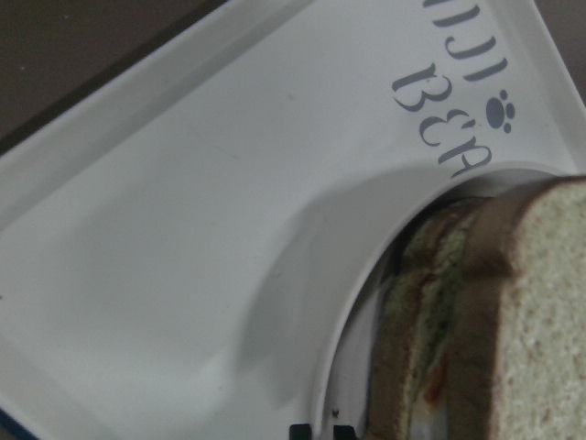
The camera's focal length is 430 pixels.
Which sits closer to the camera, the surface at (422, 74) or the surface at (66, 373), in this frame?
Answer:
surface at (66, 373)
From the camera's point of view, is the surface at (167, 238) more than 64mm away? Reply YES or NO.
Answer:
YES
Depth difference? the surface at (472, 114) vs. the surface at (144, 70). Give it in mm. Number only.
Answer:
60
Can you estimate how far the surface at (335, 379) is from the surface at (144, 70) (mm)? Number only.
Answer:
132
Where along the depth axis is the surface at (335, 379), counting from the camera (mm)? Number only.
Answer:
165
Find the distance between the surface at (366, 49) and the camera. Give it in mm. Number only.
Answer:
178
